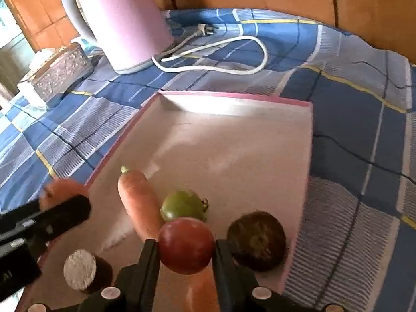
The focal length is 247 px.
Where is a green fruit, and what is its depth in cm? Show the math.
Pixel: (182, 205)
Edges: (161, 206), (208, 206)
Span in pixels = 208 - 161 = 47 px
Actual span ≈ 3.6 cm
Distance from the camera = focal length * actual span / span in pixels = 247 * 3.6 / 47 = 18.9 cm
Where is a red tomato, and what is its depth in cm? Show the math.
Pixel: (187, 245)
Edges: (186, 217), (186, 275)
Span in pixels = 275 - 217 = 58 px
Actual span ≈ 2.8 cm
Distance from the camera = focal length * actual span / span in pixels = 247 * 2.8 / 58 = 11.9 cm
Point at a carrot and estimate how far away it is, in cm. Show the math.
Pixel: (137, 201)
Edges: (126, 212), (157, 197)
Span in pixels = sqrt((157 - 126)^2 + (212 - 197)^2) = 34 px
Actual span ≈ 2.9 cm
Distance from the camera = focal length * actual span / span in pixels = 247 * 2.9 / 34 = 21.1 cm
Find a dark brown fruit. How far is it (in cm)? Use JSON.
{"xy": [256, 239], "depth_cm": 15.8}
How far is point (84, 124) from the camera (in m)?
0.37
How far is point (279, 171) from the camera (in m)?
0.21
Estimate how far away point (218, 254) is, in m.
0.10
